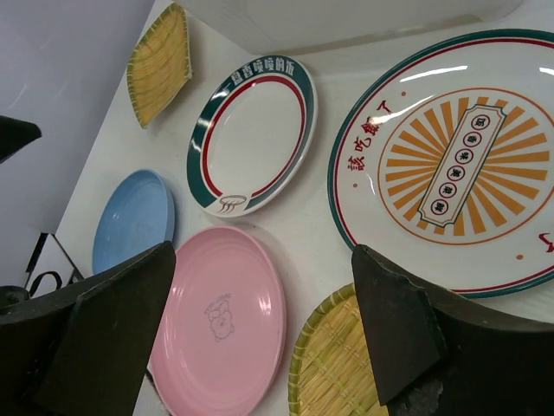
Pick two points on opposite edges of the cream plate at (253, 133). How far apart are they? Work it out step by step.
Actual size ≈ 19.5 cm
Opposite edges: (213, 214), (290, 59)
Apparent size = √((290 - 213)² + (214 - 59)²) = 173 px
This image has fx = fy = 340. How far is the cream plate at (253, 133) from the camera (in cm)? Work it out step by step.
Distance from the camera = focal length · actual size / apparent size = 340 · 19.5 / 173 = 38.3 cm
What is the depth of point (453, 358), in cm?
6.5
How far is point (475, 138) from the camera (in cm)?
24.9
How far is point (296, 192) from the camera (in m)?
0.35
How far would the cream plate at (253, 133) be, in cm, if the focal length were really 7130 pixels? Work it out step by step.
Distance from the camera = focal length · actual size / apparent size = 7130 · 19.5 / 173 = 803.7 cm
